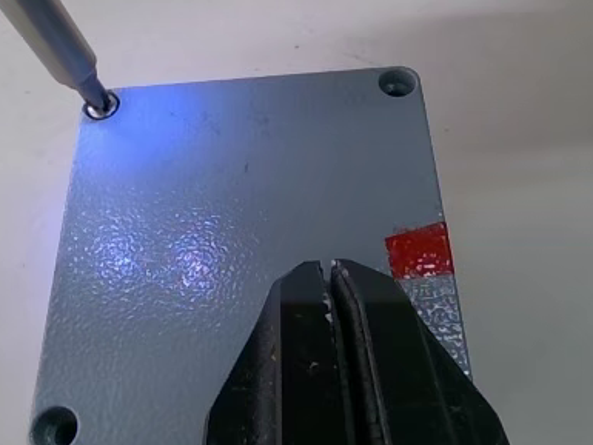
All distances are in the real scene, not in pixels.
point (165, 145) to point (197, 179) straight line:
1 cm.
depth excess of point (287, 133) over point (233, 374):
5 cm.
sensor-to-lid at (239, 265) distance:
11 cm.
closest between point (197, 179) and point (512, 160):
Point (197, 179).
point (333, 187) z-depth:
12 cm.
